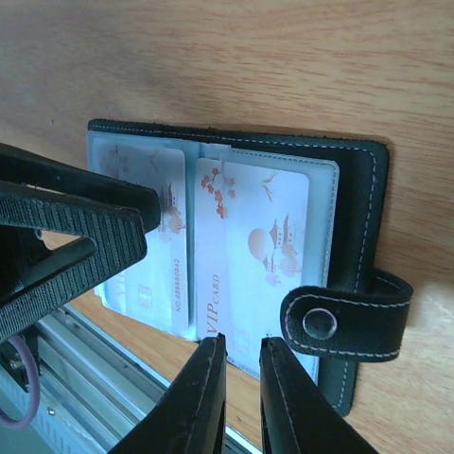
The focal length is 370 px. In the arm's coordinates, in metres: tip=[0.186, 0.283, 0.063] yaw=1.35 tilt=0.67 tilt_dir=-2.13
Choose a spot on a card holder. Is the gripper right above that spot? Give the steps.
Card holder: pixel (347, 322)
Spot straight below the gripper: (286, 322)
Gap right in the image ~ 0.017 m
Gap up in the image ~ 0.004 m
Image right, in the arm's axes = (cos(yaw), sin(yaw)) = (cos(1.35), sin(1.35)) = (0.219, 0.976)
Image up, in the arm's axes = (-sin(yaw), cos(yaw)) = (-0.976, 0.219)
Move = gap right * image right + gap up * image up = 0.017 * (0.219, 0.976) + 0.004 * (-0.976, 0.219) = (0.000, 0.017) m
Goal = tip + move = (0.186, 0.283) + (0.000, 0.017) = (0.186, 0.300) m
Length of the move = sqrt(0.000**2 + 0.017**2) = 0.017 m
Lined up (within 0.02 m)? 0.017 < 0.02, so yes
